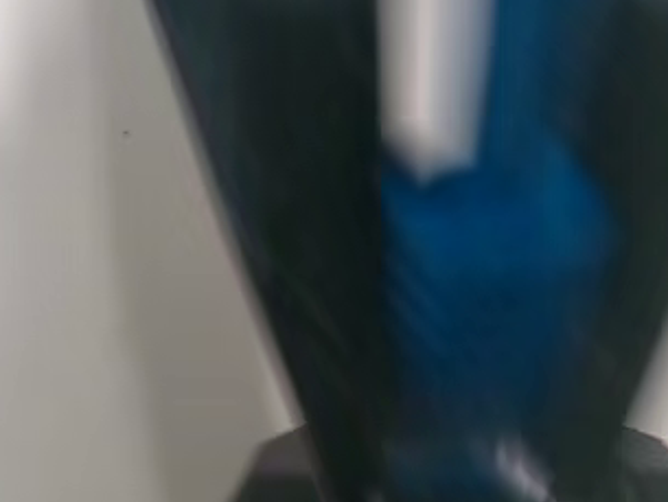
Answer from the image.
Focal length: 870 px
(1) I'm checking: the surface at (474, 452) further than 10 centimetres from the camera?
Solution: No
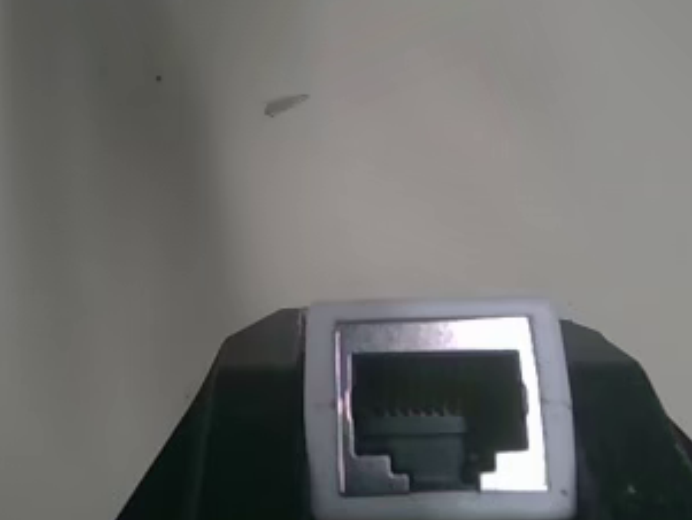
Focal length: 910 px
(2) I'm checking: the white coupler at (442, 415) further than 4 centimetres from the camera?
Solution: Yes
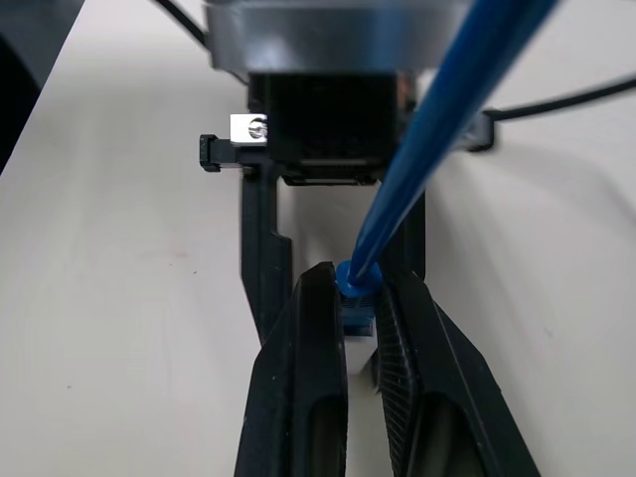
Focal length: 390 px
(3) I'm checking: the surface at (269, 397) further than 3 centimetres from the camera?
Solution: Yes
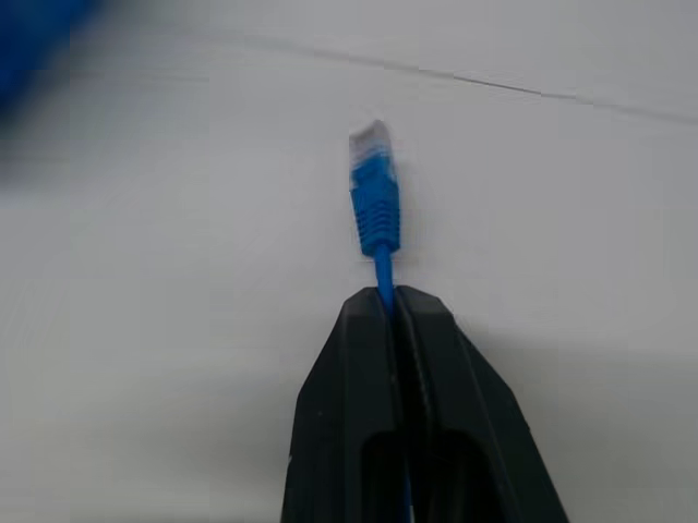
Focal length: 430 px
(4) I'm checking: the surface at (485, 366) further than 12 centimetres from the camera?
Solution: No
